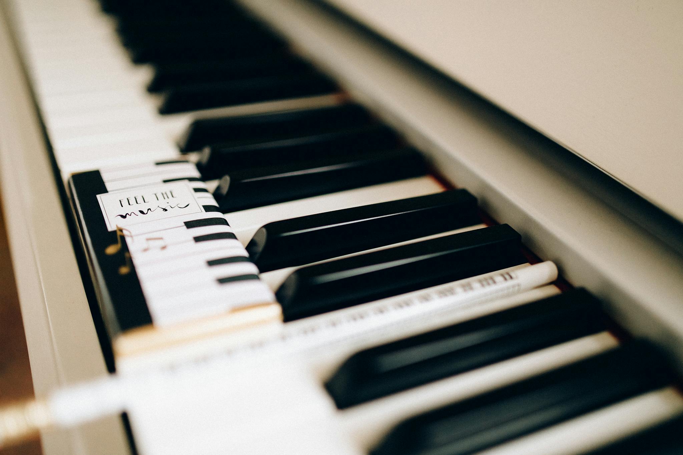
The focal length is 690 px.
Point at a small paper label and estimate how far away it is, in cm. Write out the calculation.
Location: (147, 203)
Opposite edges: (102, 210), (194, 198)
Size in pixels = sqrt((194 - 102)^2 + (210 - 198)^2) = 93 px
True size ≈ 3.3 cm
Distance from the camera = focal length * true size / size in pixels = 690 * 3.3 / 93 = 24.5 cm
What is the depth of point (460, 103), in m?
0.320
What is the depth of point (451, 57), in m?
0.289
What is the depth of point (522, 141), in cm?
28.1
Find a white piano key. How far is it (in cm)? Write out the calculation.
Location: (464, 387)
Opposite edges: (346, 426), (614, 338)
Size in pixels = sqrt((614 - 346)^2 + (426 - 338)^2) = 282 px
True size ≈ 8.3 cm
Distance from the camera = focal length * true size / size in pixels = 690 * 8.3 / 282 = 20.3 cm
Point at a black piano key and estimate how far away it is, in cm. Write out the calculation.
Location: (465, 346)
Opposite edges: (328, 387), (598, 307)
Size in pixels = sqrt((598 - 328)^2 + (387 - 307)^2) = 282 px
True size ≈ 8.6 cm
Distance from the camera = focal length * true size / size in pixels = 690 * 8.6 / 282 = 21.0 cm
